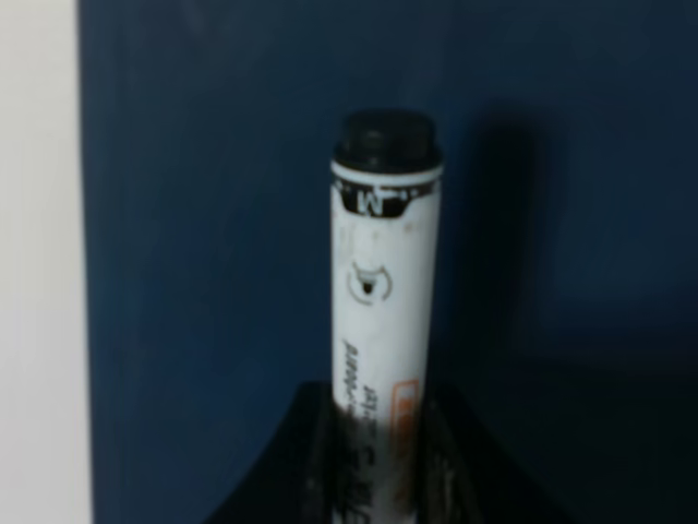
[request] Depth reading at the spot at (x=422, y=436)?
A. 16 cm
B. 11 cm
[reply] B. 11 cm
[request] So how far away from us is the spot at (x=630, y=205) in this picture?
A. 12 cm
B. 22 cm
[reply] A. 12 cm
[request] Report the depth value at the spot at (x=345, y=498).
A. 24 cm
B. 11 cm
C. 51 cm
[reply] B. 11 cm
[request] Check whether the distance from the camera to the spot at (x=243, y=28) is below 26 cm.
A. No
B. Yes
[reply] B. Yes
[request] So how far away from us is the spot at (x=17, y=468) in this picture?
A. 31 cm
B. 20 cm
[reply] B. 20 cm
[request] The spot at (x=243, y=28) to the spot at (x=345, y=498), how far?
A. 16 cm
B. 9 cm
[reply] B. 9 cm
